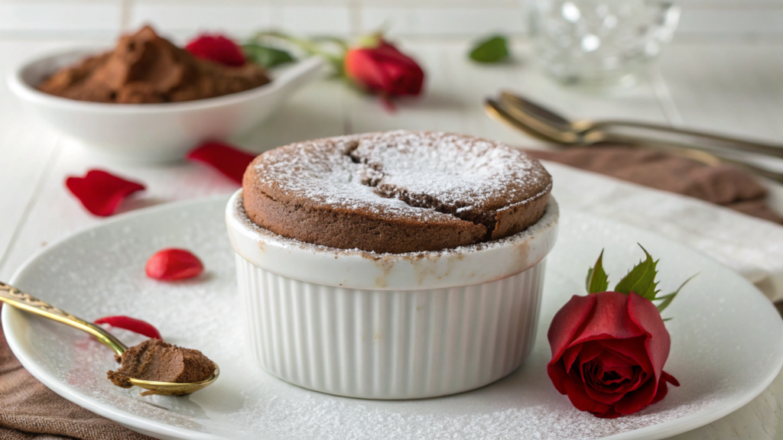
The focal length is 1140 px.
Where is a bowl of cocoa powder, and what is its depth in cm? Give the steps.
Position in the image: (151, 95)
Edges: (11, 91), (315, 76)
Size in pixels = √((315 − 11)² + (91 − 76)²) = 304 px
Physical size ≈ 14.0 cm
Distance = focal length × physical size ÷ size in pixels = 1140 × 14.0 ÷ 304 = 52.5 cm
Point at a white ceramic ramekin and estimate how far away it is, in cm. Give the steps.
Position in the image: (390, 310)
Edges: (247, 308), (538, 312)
Size in pixels = √((538 − 247)² + (312 − 308)²) = 291 px
Physical size ≈ 8.5 cm
Distance = focal length × physical size ÷ size in pixels = 1140 × 8.5 ÷ 291 = 33.3 cm
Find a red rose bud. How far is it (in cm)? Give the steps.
Position in the image: (609, 353)
Edges: (575, 295), (642, 408)
Size in pixels = √((642 − 575)² + (408 − 295)²) = 131 px
Physical size ≈ 3.7 cm
Distance = focal length × physical size ÷ size in pixels = 1140 × 3.7 ÷ 131 = 32.2 cm
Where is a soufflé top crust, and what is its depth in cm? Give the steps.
Position in the image: (394, 192)
Edges: (245, 192), (550, 189)
Size in pixels = √((550 − 245)² + (192 − 189)²) = 305 px
Physical size ≈ 9.0 cm
Distance = focal length × physical size ÷ size in pixels = 1140 × 9.0 ÷ 305 = 33.6 cm
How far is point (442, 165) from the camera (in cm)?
36.2
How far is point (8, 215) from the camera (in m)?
0.489
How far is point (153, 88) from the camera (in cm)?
52.0
